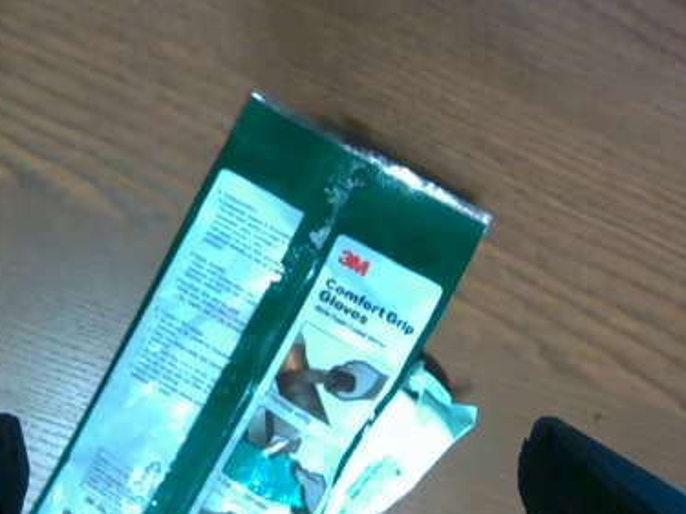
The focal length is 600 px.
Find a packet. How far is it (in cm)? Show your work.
Location: (324, 246)
Edges: (132, 326), (354, 443)
Span in pixels = √((354 - 132)² + (443 - 326)²) = 251 px
Real span ≈ 12.8 cm
Distance = focal length × real span / span in pixels = 600 × 12.8 / 251 = 30.6 cm
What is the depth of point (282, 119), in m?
0.31
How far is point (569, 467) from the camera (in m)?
0.08
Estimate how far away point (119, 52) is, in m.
0.31
